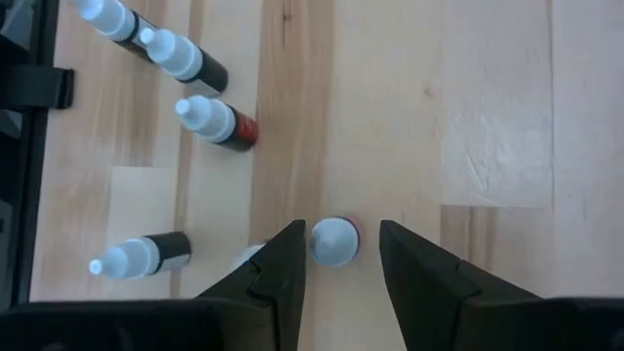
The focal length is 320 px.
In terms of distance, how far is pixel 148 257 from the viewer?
13.7 cm

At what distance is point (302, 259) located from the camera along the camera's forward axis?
0.09m

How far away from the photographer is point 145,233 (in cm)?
17.4

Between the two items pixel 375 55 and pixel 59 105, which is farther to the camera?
pixel 59 105

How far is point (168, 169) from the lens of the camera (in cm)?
17.3

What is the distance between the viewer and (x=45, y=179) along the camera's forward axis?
0.19 metres

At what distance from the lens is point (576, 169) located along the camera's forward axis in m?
0.13

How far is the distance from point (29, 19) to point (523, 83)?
0.29 m

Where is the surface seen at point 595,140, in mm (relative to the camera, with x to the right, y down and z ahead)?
(114, -15, 126)

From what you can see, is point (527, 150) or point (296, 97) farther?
point (296, 97)

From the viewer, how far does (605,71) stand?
0.417 ft

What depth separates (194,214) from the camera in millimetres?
167

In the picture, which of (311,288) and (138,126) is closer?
(311,288)

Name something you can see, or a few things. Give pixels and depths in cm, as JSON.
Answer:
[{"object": "white-capped bottle", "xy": [333, 240], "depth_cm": 11.6}]

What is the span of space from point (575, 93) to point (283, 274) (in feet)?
0.47

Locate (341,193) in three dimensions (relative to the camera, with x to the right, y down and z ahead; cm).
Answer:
(1.4, 0.8, 14.9)

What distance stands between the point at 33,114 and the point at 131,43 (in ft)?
0.32

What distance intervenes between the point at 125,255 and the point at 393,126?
12.8 cm
